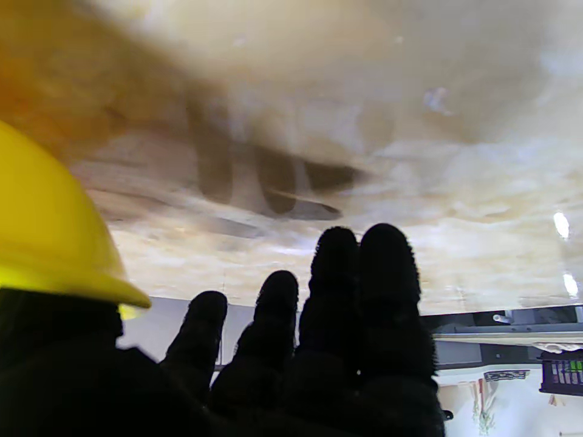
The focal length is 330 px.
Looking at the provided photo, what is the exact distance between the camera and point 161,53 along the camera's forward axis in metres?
0.06

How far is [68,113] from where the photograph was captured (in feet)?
0.25

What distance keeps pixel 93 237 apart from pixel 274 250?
0.432ft

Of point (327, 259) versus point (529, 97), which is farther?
point (327, 259)

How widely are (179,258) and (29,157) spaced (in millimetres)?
151

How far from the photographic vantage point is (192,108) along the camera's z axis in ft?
0.25

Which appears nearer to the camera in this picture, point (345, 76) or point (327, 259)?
point (345, 76)

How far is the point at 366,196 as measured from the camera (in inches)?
5.02

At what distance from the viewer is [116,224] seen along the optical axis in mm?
147

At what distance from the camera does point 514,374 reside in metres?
2.42

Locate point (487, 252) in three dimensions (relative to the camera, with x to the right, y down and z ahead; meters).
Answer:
(0.109, 0.019, 0.202)

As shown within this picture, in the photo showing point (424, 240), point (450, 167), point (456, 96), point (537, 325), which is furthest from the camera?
point (537, 325)

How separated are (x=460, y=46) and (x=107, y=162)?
0.10m

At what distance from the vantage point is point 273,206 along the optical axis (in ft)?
0.44

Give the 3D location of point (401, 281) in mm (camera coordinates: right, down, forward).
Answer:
(29, 17, 94)

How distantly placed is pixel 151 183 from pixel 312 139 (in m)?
0.06

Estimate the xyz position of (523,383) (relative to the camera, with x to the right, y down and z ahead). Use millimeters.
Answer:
(1569, 1131, 2445)

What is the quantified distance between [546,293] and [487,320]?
1459 millimetres

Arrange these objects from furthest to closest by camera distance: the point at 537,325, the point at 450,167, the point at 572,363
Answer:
the point at 572,363 > the point at 537,325 > the point at 450,167

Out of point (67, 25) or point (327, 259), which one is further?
point (327, 259)

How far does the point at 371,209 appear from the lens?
5.48 inches

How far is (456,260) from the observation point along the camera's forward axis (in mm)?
219
